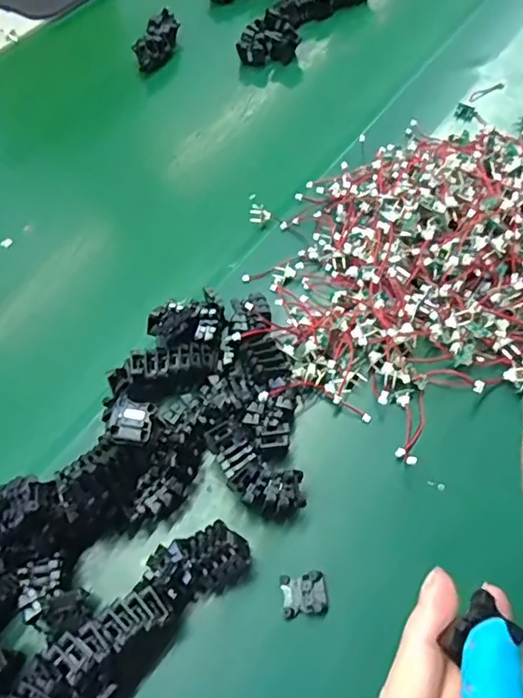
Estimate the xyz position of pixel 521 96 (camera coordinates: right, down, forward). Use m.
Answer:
(0.237, -0.231, 0.521)

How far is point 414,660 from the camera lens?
17.5 centimetres

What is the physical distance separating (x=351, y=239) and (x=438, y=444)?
6.21 inches

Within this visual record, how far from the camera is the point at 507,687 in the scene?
161mm

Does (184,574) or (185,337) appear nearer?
(184,574)

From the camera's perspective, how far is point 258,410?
33.3 cm

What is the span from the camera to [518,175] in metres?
0.389

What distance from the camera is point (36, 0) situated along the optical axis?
651 mm

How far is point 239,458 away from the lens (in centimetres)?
31.6

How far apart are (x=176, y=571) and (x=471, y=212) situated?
293 millimetres

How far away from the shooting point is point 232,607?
0.301 meters

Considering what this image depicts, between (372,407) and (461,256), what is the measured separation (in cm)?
11.7

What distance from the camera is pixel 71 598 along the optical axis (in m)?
0.273

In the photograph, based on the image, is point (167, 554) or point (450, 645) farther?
point (167, 554)

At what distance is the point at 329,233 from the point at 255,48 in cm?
25.3

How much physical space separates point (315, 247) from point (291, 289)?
0.042 meters

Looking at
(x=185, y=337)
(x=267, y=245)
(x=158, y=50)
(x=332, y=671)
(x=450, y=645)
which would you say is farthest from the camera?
(x=158, y=50)

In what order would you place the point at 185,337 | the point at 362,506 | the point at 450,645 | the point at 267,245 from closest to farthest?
the point at 450,645
the point at 362,506
the point at 185,337
the point at 267,245

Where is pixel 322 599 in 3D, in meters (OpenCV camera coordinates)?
(0.032, 0.132, 0.293)

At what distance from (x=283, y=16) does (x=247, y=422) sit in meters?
0.454

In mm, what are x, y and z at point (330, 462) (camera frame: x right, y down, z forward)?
(42, 69, 341)

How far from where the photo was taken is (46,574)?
0.946ft

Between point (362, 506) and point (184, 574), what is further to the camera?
point (362, 506)
